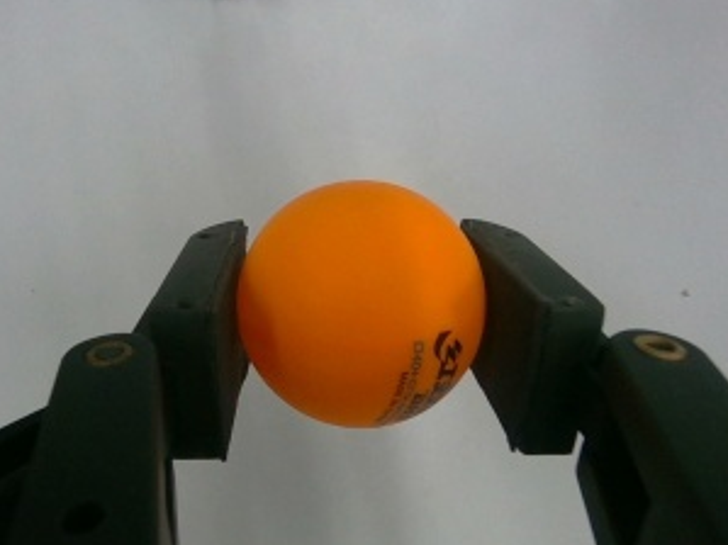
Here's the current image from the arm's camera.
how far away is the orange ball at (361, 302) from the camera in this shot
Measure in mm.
I'd say 82 millimeters.
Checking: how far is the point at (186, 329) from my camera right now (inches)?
I'd say 2.9 inches.
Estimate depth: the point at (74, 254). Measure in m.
Its depth is about 0.184 meters.
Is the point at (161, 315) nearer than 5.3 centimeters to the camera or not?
no
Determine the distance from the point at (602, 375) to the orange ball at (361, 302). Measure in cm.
It comes to 3.6 centimeters.
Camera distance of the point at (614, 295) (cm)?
19.0 centimeters, roughly.
